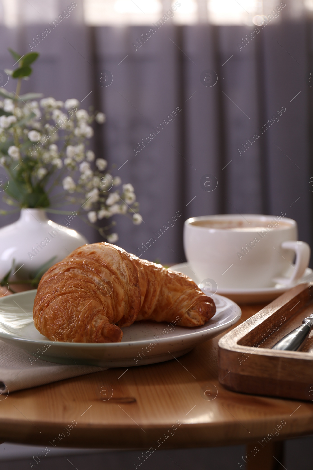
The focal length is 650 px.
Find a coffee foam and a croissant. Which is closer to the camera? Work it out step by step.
Coffee foam: pixel (241, 225), depth: about 66.3 cm
Croissant: pixel (113, 296), depth: about 46.2 cm
Depths: 46.2 < 66.3
Closer: croissant
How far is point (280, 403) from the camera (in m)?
0.391
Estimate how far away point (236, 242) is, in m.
0.584
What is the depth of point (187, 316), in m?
0.467
